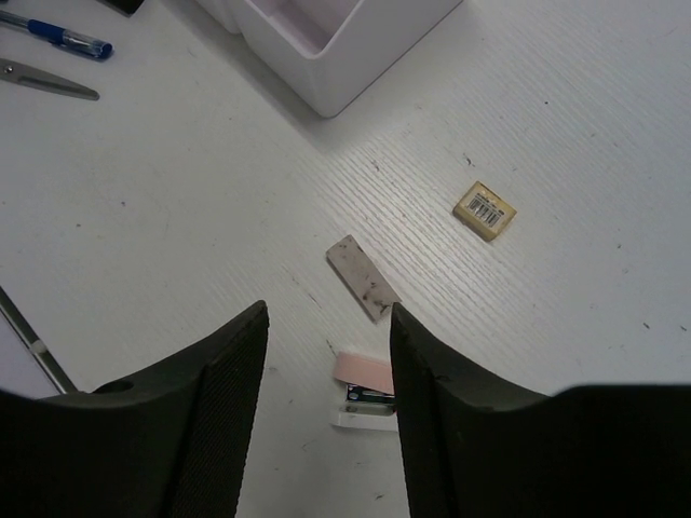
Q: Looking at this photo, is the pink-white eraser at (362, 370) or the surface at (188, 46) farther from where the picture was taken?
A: the surface at (188, 46)
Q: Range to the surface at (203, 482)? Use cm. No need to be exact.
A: approx. 8 centimeters
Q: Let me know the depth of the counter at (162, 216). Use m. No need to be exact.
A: approx. 0.29 meters
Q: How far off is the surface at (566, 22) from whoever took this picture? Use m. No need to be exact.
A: approx. 0.29 meters
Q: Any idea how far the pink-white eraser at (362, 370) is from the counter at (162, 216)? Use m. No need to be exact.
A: approx. 0.17 meters
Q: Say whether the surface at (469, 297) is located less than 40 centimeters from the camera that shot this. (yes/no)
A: yes
